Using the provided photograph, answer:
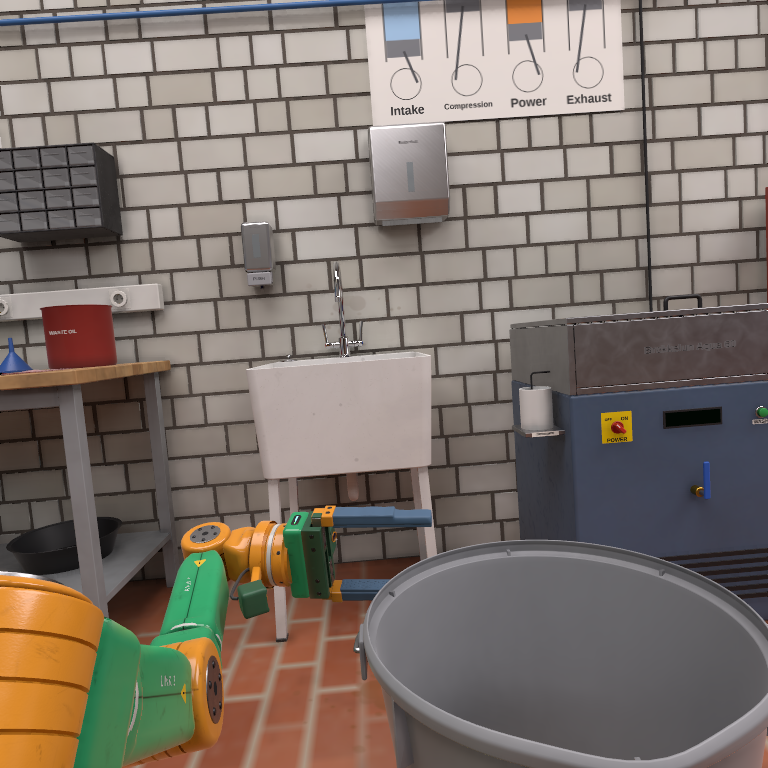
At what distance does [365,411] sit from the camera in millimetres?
1645

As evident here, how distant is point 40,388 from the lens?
1527mm

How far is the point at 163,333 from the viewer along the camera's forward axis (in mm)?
2190

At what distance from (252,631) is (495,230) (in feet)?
5.653

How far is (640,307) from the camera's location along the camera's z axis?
224.6 cm

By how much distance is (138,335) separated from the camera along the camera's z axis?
7.183ft

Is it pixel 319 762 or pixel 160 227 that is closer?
pixel 319 762

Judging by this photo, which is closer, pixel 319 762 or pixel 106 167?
pixel 319 762

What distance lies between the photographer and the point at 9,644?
188 mm

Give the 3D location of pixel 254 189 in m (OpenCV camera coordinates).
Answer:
(-0.509, -0.764, 2.156)

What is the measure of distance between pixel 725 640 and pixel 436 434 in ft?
6.076

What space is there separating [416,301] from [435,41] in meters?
1.003

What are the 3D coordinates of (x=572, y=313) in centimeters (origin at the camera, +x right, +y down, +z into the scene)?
(76.9, -28.8, 223.9)

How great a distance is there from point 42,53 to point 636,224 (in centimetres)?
240.5

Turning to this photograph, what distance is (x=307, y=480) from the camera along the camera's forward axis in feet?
7.402

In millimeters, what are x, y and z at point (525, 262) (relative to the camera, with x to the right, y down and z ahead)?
(571, -491, 2216)

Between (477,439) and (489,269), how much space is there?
2.277ft

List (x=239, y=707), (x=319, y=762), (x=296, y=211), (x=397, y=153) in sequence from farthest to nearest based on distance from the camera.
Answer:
(x=296, y=211)
(x=397, y=153)
(x=239, y=707)
(x=319, y=762)

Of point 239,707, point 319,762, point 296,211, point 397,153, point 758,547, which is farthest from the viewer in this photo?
point 296,211

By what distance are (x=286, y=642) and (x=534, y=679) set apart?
1370 millimetres

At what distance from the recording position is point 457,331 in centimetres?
222.8

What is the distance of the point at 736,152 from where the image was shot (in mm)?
2207

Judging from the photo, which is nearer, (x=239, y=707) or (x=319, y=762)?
(x=319, y=762)
